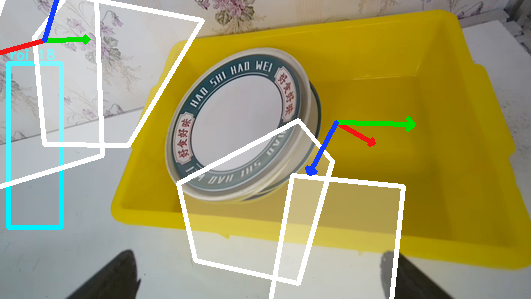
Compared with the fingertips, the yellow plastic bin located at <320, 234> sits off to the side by 2 inches to the right.
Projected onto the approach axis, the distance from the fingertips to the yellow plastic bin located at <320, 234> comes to 3 inches.
